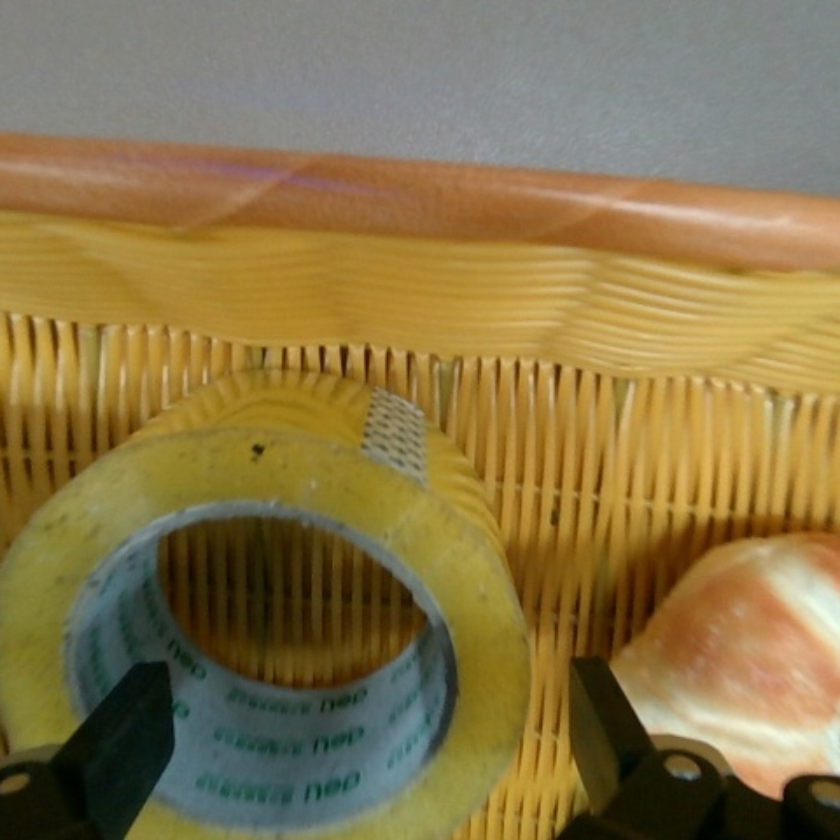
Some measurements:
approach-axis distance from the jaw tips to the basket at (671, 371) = 0.006 meters.
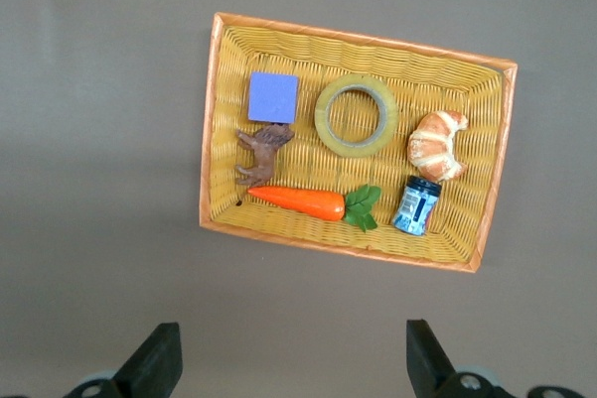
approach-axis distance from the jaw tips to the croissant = 0.365 meters.
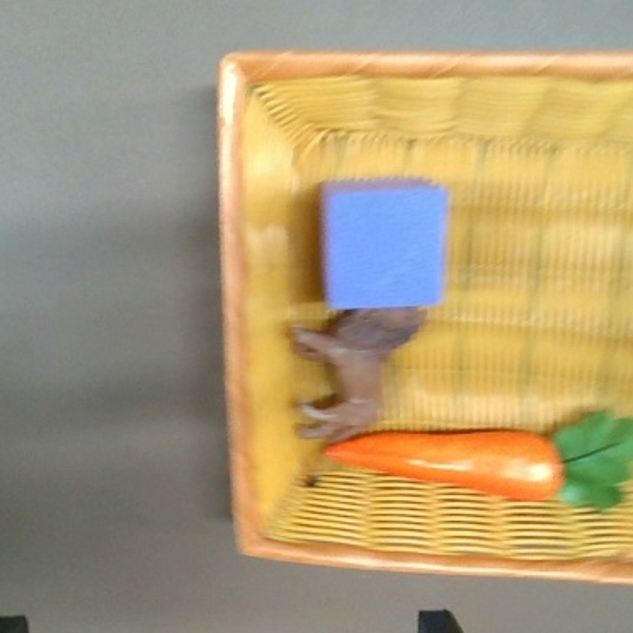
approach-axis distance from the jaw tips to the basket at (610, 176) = 0.234 meters.
